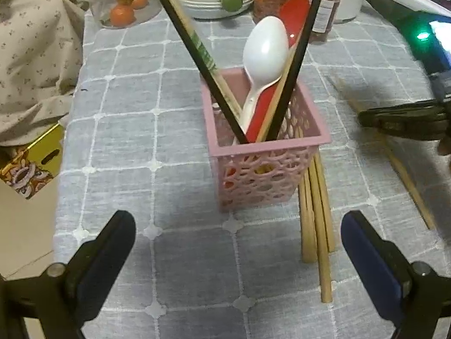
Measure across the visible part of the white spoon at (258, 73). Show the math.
True span ≈ 8.7 cm
Opposite edges: (241, 126), (277, 17)
Span in the image = sqrt((277 - 241)^2 + (126 - 17)^2) = 115 px
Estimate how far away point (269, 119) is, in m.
0.20
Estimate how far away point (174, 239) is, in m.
0.21
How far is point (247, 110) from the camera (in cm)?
20.3
